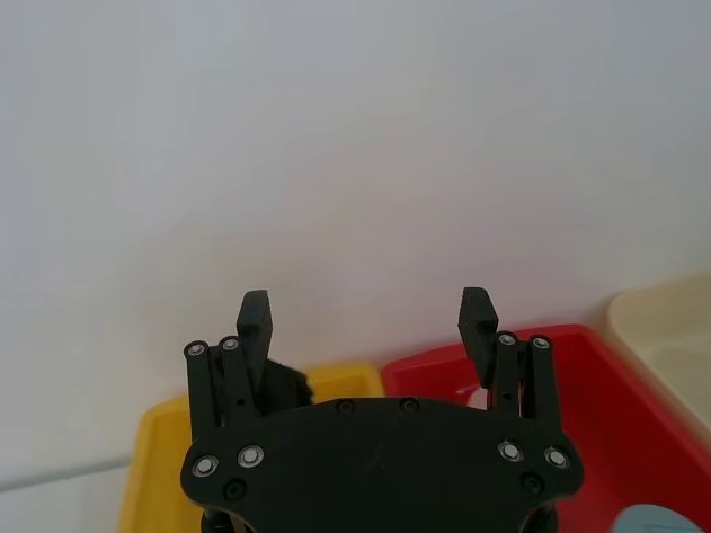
Compute the depth of the spot at x=229, y=261 in camera coordinates.
1: 556 mm
2: 1084 mm
3: 285 mm

3

Estimate the camera's range to the spot at x=87, y=447.
1: 363 mm
2: 797 mm

1

How much distance separates the camera from the spot at x=580, y=357?
1: 51 mm
2: 99 mm
3: 194 mm
4: 379 mm

4

How far is the spot at x=694, y=171 from where the picture was taken?
1: 339 mm
2: 222 mm

1

Depth reading at the spot at x=286, y=175?
1: 163 mm
2: 405 mm
3: 257 mm
4: 103 mm

3

Quick one: depth of the spot at x=233, y=112?
1: 233 mm
2: 507 mm
3: 2398 mm
4: 1103 mm

1

